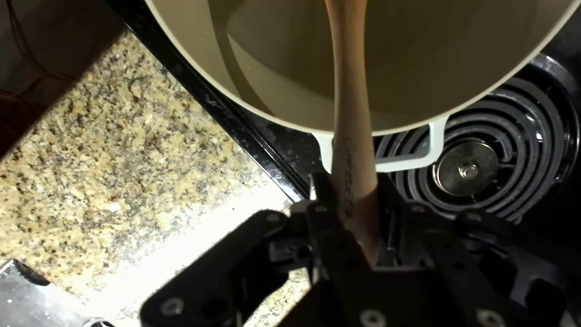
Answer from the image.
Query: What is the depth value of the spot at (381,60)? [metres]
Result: It's roughly 0.261 metres from the lens.
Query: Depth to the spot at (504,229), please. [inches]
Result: Roughly 4.5 inches from the viewpoint.
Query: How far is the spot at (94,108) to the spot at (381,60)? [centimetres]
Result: Just about 31.9 centimetres.
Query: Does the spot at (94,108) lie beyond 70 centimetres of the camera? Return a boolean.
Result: false
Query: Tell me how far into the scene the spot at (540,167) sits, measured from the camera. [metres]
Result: Roughly 0.334 metres.
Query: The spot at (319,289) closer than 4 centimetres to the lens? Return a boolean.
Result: false
